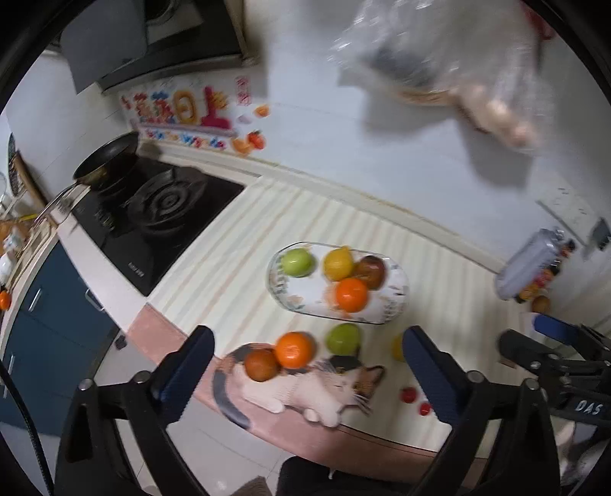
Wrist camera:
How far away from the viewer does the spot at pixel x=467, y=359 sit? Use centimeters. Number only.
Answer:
37.9
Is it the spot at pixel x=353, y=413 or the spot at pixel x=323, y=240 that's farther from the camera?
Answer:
spot at pixel x=323, y=240
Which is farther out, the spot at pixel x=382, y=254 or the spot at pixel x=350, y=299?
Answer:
spot at pixel x=382, y=254
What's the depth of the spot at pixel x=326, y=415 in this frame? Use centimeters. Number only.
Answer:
32.7
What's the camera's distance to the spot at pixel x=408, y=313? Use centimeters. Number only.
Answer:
43.9
